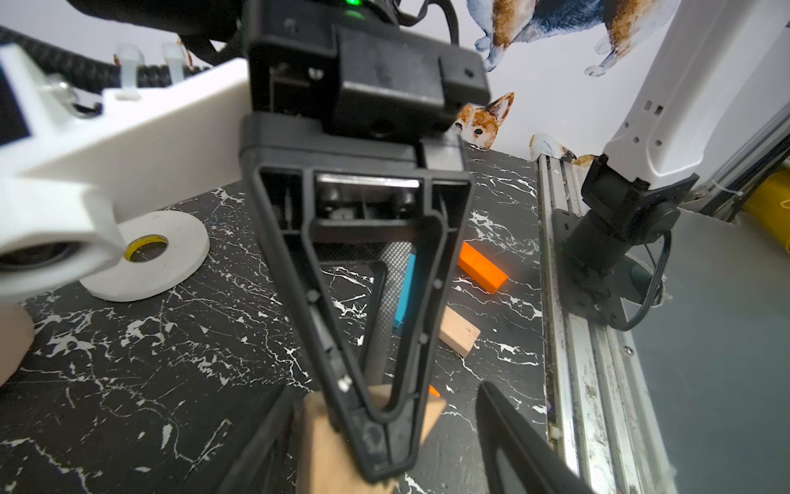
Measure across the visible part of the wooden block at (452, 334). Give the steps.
True size: about 3.1 cm
Edge pixels: (446, 344), (465, 319)
Apparent size = sqrt((465 - 446)^2 + (344 - 319)^2) = 31 px
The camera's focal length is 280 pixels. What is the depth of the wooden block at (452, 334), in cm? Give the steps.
Distance from the camera = focal length * true size / apparent size = 280 * 3.1 / 31 = 28.0 cm
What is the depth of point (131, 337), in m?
0.256
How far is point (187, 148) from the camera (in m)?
0.078
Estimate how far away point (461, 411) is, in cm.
25.0
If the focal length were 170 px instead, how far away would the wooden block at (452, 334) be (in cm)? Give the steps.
Distance from the camera = focal length * true size / apparent size = 170 * 3.1 / 31 = 17.0 cm
